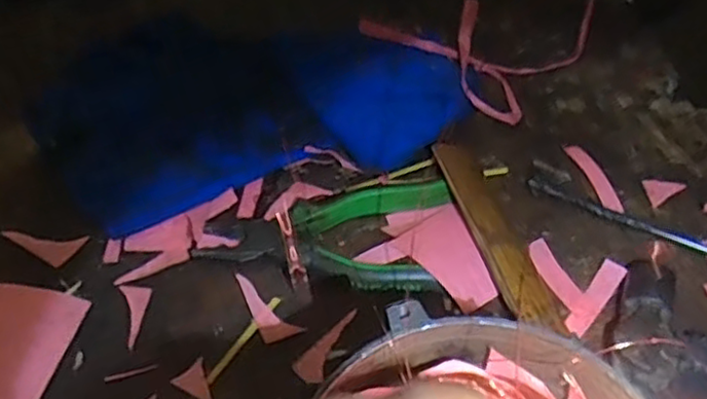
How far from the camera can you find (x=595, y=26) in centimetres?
63.8

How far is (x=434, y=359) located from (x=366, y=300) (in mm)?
173

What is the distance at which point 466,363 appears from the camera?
283 millimetres

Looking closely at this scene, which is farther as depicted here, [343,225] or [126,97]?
[126,97]

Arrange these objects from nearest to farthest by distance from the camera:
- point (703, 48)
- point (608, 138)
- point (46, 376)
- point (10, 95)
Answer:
point (46, 376) → point (608, 138) → point (10, 95) → point (703, 48)

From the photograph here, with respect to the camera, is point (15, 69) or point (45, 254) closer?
point (45, 254)

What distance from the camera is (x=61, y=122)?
0.570 metres

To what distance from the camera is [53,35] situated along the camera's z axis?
0.664 meters

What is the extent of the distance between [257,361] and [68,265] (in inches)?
6.31

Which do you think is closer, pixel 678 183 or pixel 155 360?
pixel 155 360

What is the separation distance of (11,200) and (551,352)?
0.422m

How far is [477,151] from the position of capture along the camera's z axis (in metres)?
0.558

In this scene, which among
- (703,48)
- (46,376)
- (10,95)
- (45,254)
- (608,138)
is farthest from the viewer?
(703,48)

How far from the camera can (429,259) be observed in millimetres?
471

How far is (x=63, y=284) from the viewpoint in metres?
0.491

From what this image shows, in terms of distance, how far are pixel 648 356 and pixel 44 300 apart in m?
0.385

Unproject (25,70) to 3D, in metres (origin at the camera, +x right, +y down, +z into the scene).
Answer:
(-0.293, -0.115, 0.634)

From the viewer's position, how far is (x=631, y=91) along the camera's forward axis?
0.595 meters

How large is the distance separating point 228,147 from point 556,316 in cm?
26.8

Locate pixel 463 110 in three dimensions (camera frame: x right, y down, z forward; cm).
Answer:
(8.4, -6.8, 54.1)

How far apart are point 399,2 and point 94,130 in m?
0.291

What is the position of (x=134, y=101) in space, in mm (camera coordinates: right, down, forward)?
(-176, -79, 570)

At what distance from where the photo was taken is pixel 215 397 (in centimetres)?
43.6
